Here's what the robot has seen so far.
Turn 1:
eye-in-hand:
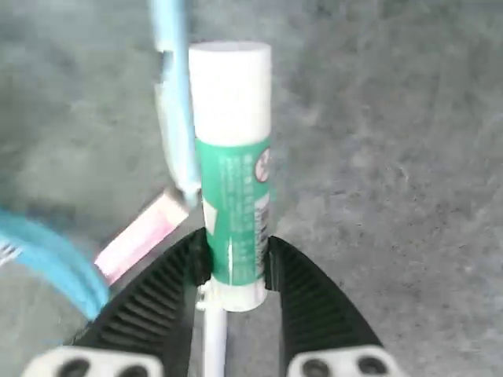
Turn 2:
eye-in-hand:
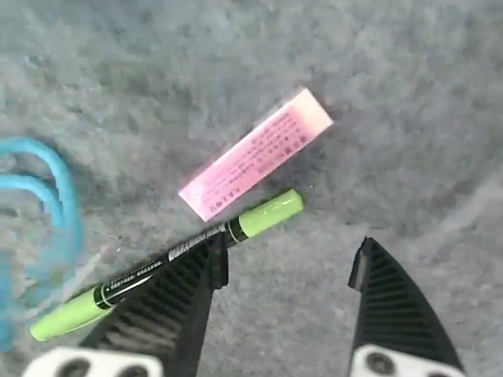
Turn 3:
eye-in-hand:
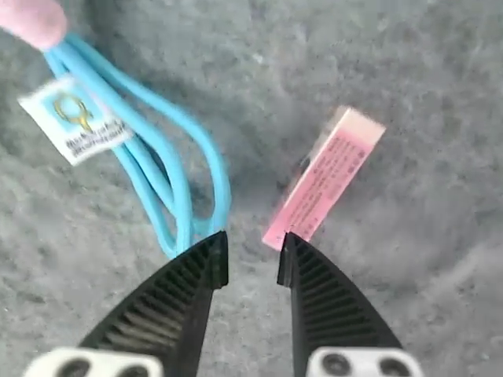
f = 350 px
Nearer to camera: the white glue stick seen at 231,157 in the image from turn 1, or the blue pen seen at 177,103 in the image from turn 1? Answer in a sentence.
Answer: Of the white glue stick seen at 231,157 in the image from turn 1 and the blue pen seen at 177,103 in the image from turn 1, nearest the camera position is the white glue stick.
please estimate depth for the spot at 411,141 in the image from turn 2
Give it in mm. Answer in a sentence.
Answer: From the lens, the spot at 411,141 in the image from turn 2 is about 138 mm away.
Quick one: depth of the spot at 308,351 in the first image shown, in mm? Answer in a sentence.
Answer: Relative to the camera, the spot at 308,351 in the first image shown sits at a depth of 78 mm.
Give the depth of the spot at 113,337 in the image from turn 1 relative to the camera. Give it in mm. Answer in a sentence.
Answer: The photo places the spot at 113,337 in the image from turn 1 at a depth of 79 mm.
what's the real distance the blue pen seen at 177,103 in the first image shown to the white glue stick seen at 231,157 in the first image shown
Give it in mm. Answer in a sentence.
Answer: The blue pen seen at 177,103 in the first image shown and the white glue stick seen at 231,157 in the first image shown are 79 mm apart.
